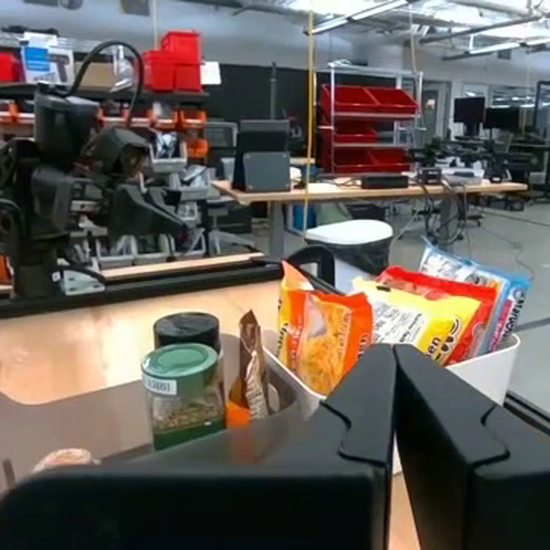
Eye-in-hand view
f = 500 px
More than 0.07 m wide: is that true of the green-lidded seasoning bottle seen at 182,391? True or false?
false

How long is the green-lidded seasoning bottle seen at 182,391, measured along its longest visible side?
approx. 0.057 m

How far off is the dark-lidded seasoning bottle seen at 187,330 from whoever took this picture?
approx. 0.312 m

